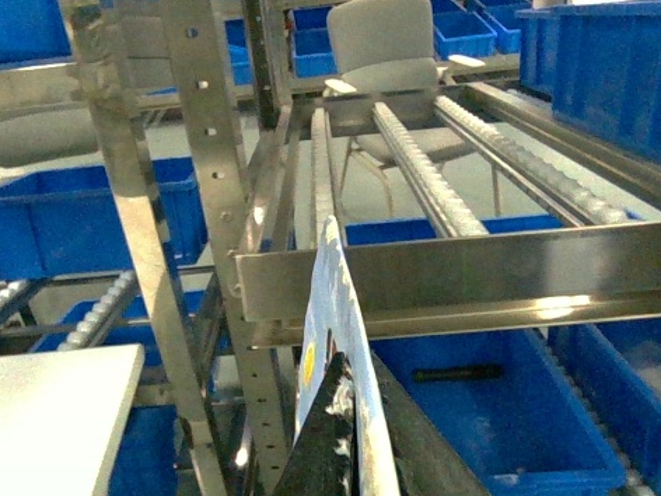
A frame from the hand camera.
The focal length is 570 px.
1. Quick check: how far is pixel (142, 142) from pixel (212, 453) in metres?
Approx. 0.459 m
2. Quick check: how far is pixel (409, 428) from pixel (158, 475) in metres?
Approx. 1.015 m
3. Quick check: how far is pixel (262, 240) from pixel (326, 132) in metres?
Approx. 0.605 m
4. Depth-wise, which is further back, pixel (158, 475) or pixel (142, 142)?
Pixel (158, 475)
